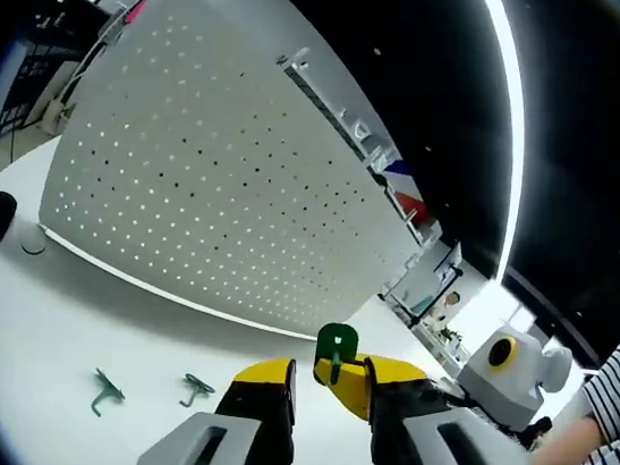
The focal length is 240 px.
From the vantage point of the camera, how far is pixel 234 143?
27.8 centimetres

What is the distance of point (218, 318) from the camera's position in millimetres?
404

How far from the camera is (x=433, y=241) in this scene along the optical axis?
4.77 m

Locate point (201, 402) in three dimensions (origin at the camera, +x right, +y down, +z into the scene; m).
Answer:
(-0.147, 0.214, 0.229)

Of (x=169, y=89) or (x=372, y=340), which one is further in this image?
(x=372, y=340)

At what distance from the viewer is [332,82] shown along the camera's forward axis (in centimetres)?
262.0

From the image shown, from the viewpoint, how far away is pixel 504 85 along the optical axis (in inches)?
51.50

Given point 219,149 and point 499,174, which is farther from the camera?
point 499,174

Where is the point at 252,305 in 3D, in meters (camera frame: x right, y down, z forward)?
(-0.112, 0.138, 0.436)

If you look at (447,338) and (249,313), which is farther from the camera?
(447,338)

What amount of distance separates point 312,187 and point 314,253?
0.13m

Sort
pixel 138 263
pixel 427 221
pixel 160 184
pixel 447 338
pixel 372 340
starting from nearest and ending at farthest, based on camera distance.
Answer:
pixel 160 184 < pixel 138 263 < pixel 372 340 < pixel 447 338 < pixel 427 221

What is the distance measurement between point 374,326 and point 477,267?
4.95m

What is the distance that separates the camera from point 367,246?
0.49 meters

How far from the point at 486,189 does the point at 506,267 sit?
1791 mm

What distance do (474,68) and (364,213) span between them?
227.3 centimetres

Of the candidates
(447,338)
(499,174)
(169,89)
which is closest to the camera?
(169,89)

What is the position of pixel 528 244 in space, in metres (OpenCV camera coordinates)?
(3.425, 0.124, 2.602)

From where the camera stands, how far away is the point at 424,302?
197.5cm

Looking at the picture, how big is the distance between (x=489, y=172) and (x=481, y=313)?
3.23 metres

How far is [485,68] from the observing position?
133.0 cm

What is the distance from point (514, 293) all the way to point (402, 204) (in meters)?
3.25

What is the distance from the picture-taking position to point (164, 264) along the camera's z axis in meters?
0.32
